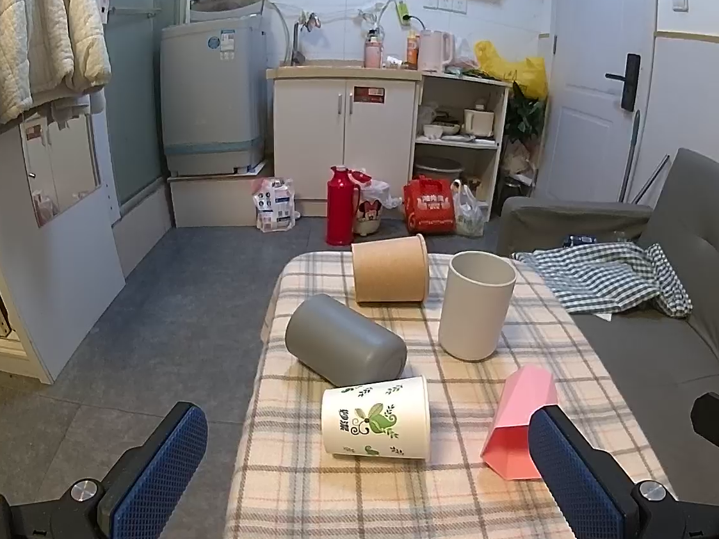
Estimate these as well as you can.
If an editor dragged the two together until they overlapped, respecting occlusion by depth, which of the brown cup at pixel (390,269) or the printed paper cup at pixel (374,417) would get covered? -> The brown cup
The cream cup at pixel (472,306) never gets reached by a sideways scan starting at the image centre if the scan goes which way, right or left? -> Left
